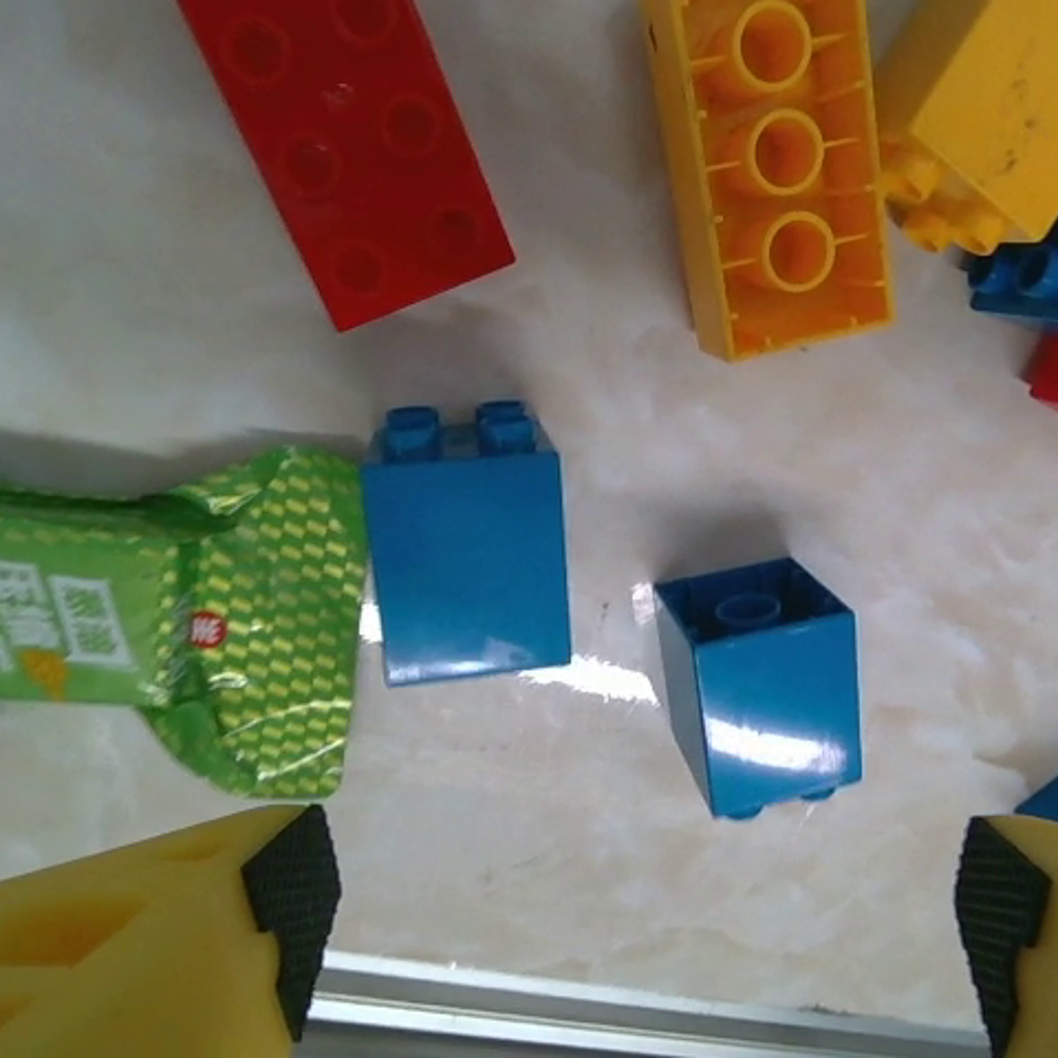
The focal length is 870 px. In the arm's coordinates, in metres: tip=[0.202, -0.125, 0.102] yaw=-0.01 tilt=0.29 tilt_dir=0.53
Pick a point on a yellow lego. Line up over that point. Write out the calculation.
Yellow lego: at (765, 100)
Going straight down, the gripper lands at: (559, 632)
Gap right in the image ≈ 0.037 m
Gap up in the image ≈ 0.086 m
Image right, in the arm's axes = (cos(yaw), sin(yaw)) = (cos(-0.01), sin(-0.01)) = (1.000, -0.010)
Image up, in the arm's axes = (-sin(yaw), cos(yaw)) = (0.010, 1.000)
Move = gap right × image right + gap up × image up = 0.037 × (1.000, -0.010) + 0.086 × (0.010, 1.000) = (0.038, 0.086) m
Goal = tip + move = (0.202, -0.125) + (0.038, 0.086) = (0.240, -0.039) m
Distance to move = √(0.038² + 0.086²) = 0.094 m
Already lined up (within 0.02 m)? 0.094 ≥ 0.02, so no
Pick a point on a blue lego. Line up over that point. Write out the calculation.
Blue lego: at (466, 527)
Going straight down, the gripper lands at: (559, 632)
Gap right in the image ≈ -0.015 m
Gap up in the image ≈ 0.020 m
Image right, in the arm's axes = (cos(yaw), sin(yaw)) = (cos(-0.01), sin(-0.01)) = (1.000, -0.010)
Image up, in the arm's axes = (-sin(yaw), cos(yaw)) = (0.010, 1.000)
Move = gap right × image right + gap up × image up = -0.015 × (1.000, -0.010) + 0.020 × (0.010, 1.000) = (-0.015, 0.020) m
Goal = tip + move = (0.202, -0.125) + (-0.015, 0.020) = (0.187, -0.105) m
Distance to move = √((-0.015)² + 0.020²) = 0.025 m
Already lined up (within 0.02 m)? 0.025 ≥ 0.02, so no
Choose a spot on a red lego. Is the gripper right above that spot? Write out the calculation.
Red lego: at (333, 89)
Going straight down, the gripper lands at: (559, 632)
Gap right in the image ≈ -0.031 m
Gap up in the image ≈ 0.085 m
Image right, in the arm's axes = (cos(yaw), sin(yaw)) = (cos(-0.01), sin(-0.01)) = (1.000, -0.010)
Image up, in the arm's axes = (-sin(yaw), cos(yaw)) = (0.010, 1.000)
Move = gap right × image right + gap up × image up = -0.031 × (1.000, -0.010) + 0.085 × (0.010, 1.000) = (-0.030, 0.085) m
Goal = tip + move = (0.202, -0.125) + (-0.030, 0.085) = (0.172, -0.040) m
Distance to move = √((-0.030)² + 0.085²) = 0.090 m
Lined up (within 0.02 m)? 0.090 ≥ 0.02, so no
